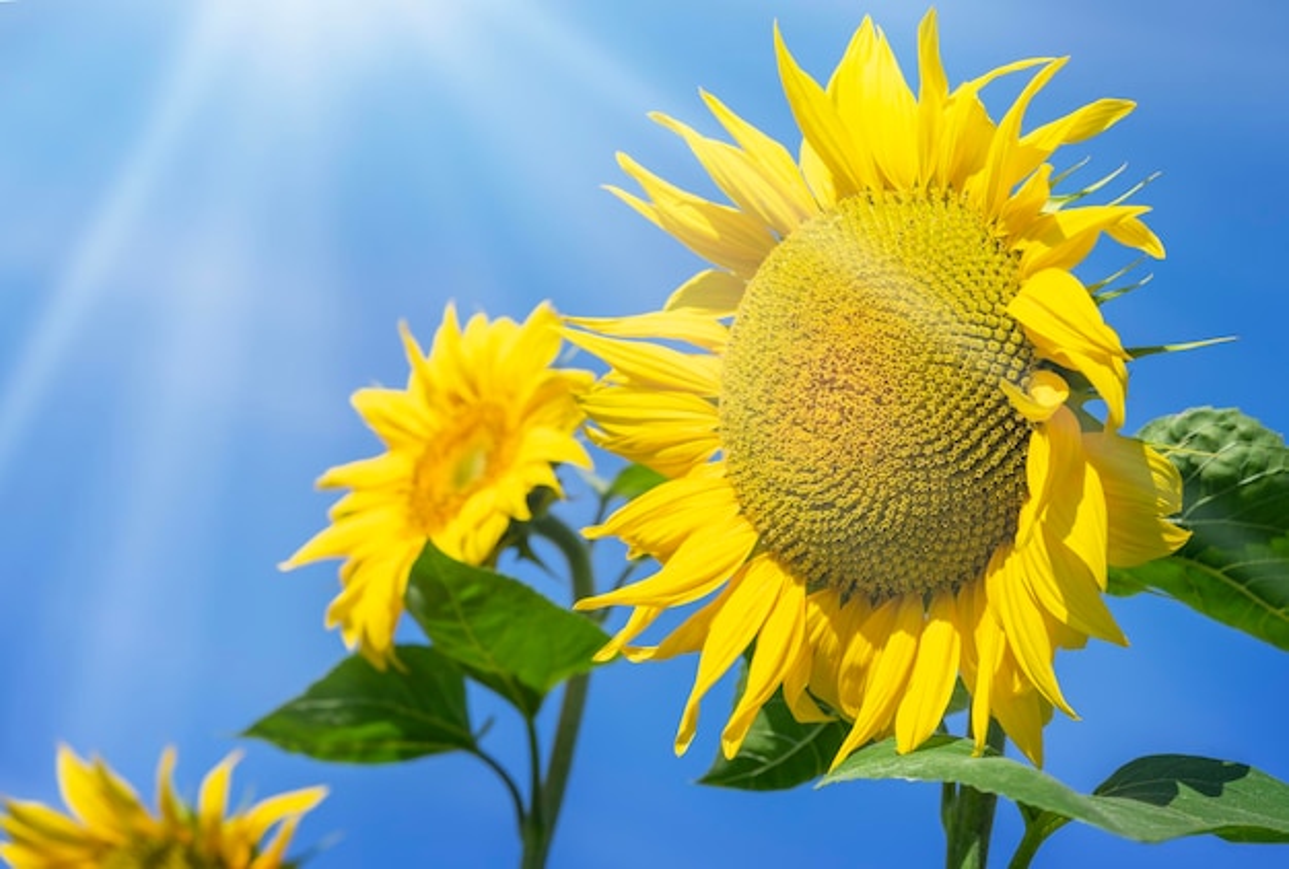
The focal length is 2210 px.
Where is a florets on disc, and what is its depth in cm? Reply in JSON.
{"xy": [878, 396], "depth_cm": 78.6}
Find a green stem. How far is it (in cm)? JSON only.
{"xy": [507, 783], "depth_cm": 114.9}
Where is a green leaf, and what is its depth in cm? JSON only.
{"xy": [375, 711], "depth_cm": 117.6}
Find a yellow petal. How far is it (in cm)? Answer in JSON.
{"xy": [769, 649], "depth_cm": 82.9}
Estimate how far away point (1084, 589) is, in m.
0.746
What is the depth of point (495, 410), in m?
1.202
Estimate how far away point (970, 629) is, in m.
0.794
